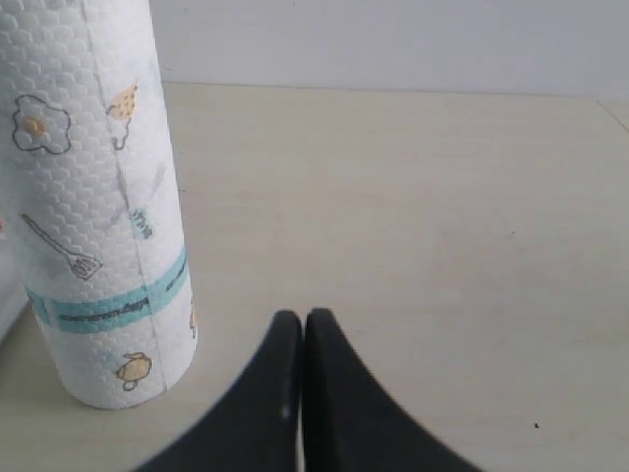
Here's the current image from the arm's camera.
Query: Okay, pixel (250, 146) versus pixel (315, 64): which one's closer to the camera?
a) pixel (250, 146) b) pixel (315, 64)
Result: a
Query: Depth reading at pixel (298, 375)?
a) 5.8cm b) 15.1cm c) 9.3cm
Result: c
Query: Which one is closer up, pixel (250, 286) or pixel (25, 471)?
a) pixel (250, 286) b) pixel (25, 471)
Result: b
Query: What distance is pixel (275, 420) from the camera at?
a) 4.4cm b) 7.5cm
Result: b
Query: please estimate depth for pixel (32, 8)
a) 35.1cm b) 17.4cm
Result: b
Query: Estimate, in the real 3D scene, the distance from pixel (25, 471) to pixel (32, 8).
a) 22.0cm b) 15.1cm
Result: a
